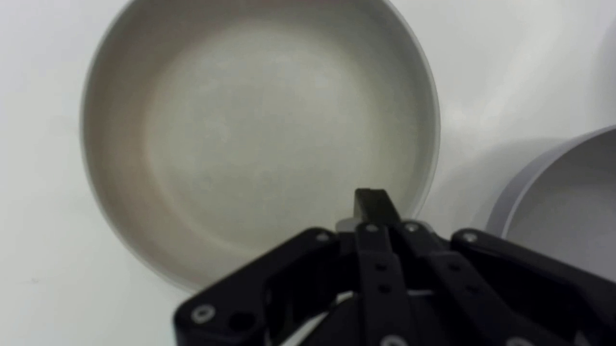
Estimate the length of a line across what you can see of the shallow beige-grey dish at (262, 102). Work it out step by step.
Real size ≈ 21.5 cm
Edge pixels: (83, 144), (438, 144)
Size in pixels = 438 - 83 = 355 px
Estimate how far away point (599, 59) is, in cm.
25.7
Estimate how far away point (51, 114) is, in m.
0.288
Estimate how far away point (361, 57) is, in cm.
24.3
